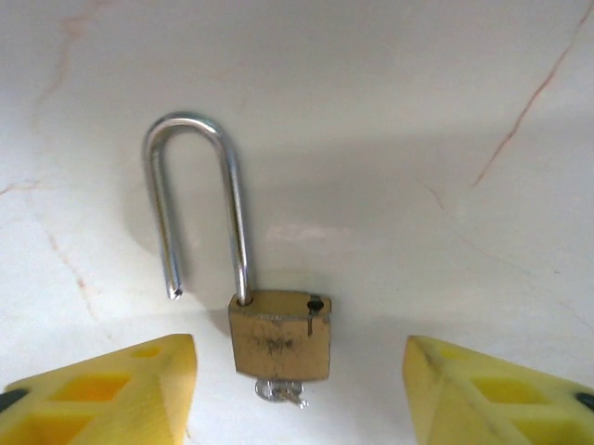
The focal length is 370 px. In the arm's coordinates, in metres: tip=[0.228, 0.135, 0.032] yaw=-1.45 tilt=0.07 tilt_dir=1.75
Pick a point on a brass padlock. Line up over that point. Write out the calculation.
Brass padlock: at (279, 333)
Where the gripper would land: (302, 326)
Gap right in the image ≈ -0.006 m
Gap up in the image ≈ -0.002 m
Image right, in the arm's axes = (cos(yaw), sin(yaw)) = (cos(-1.45), sin(-1.45)) = (0.121, -0.993)
Image up, in the arm's axes = (-sin(yaw), cos(yaw)) = (0.993, 0.121)
Move = gap right * image right + gap up * image up = -0.006 * (0.121, -0.993) + (-0.002) * (0.993, 0.121) = (-0.003, 0.006) m
New position = tip + move = (0.228, 0.135) + (-0.003, 0.006) = (0.225, 0.141) m
Distance to move = sqrt((-0.003)^2 + 0.006^2) = 0.007 m
Already lined up (within 0.02 m)? 0.007 < 0.02, so yes
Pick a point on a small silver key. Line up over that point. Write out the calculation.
Small silver key: at (281, 391)
Where the gripper would land: (302, 326)
Gap right in the image ≈ -0.007 m
Gap up in the image ≈ -0.032 m
Image right, in the arm's axes = (cos(yaw), sin(yaw)) = (cos(-1.45), sin(-1.45)) = (0.121, -0.993)
Image up, in the arm's axes = (-sin(yaw), cos(yaw)) = (0.993, 0.121)
Move = gap right * image right + gap up * image up = -0.007 * (0.121, -0.993) + (-0.032) * (0.993, 0.121) = (-0.033, 0.003) m
New position = tip + move = (0.228, 0.135) + (-0.033, 0.003) = (0.195, 0.138) m
Distance to move = sqrt((-0.033)^2 + 0.003^2) = 0.033 m
Already lined up (within 0.02 m)? 0.033 >= 0.02, so no
